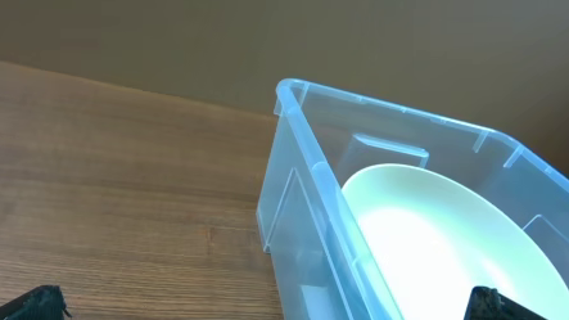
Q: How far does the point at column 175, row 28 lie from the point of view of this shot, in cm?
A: 55.1
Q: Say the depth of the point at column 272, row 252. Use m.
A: 0.362
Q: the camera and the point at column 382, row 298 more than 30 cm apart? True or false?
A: False
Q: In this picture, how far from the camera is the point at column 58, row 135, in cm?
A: 42.5
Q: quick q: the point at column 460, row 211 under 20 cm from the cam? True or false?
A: False
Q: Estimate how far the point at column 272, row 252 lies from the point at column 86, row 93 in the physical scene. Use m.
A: 0.336
